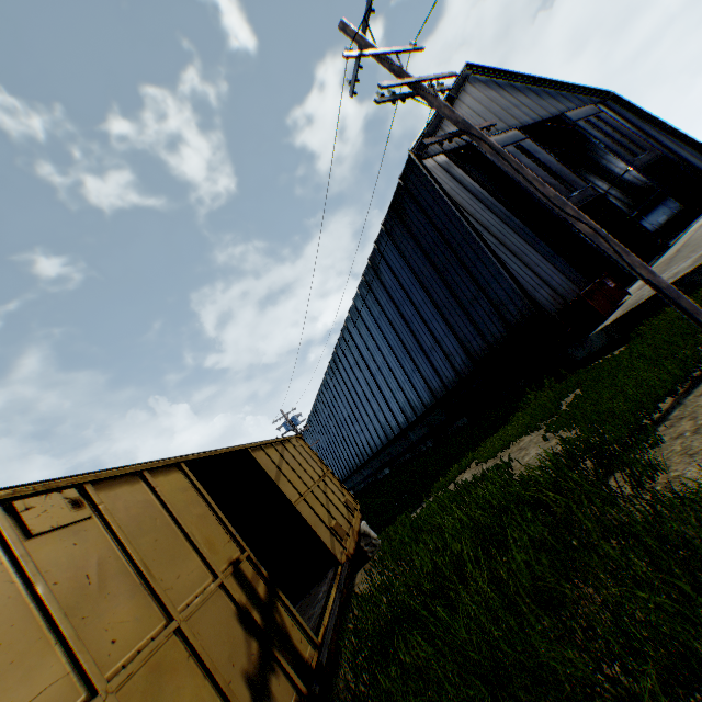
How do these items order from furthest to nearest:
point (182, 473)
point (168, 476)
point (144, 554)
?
point (182, 473)
point (168, 476)
point (144, 554)

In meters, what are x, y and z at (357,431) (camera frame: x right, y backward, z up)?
(0.57, -33.38, -7.67)

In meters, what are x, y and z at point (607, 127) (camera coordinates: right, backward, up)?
(17.40, -23.84, 15.16)

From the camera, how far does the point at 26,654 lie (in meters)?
2.19

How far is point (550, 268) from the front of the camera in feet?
49.4

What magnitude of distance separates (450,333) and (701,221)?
13.7m

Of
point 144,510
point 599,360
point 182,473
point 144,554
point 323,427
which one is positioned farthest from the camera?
point 323,427

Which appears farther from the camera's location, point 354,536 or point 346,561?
point 354,536

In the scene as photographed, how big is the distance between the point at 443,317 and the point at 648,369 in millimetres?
11327

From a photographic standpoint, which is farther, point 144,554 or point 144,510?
point 144,510

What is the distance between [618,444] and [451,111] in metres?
6.59

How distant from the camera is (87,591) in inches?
109

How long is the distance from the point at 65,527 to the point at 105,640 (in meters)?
0.99

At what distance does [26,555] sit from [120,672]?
108 centimetres

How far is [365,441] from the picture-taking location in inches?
1264

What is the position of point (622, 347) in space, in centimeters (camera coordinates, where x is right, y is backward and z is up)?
(787, -1017, 11)

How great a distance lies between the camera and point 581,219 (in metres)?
6.06

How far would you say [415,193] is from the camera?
16.9 meters

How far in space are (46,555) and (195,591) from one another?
1479mm

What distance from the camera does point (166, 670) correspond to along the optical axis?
2791mm

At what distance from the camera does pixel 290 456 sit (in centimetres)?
987

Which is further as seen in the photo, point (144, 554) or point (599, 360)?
point (599, 360)

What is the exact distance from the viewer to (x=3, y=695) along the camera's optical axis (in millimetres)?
1979
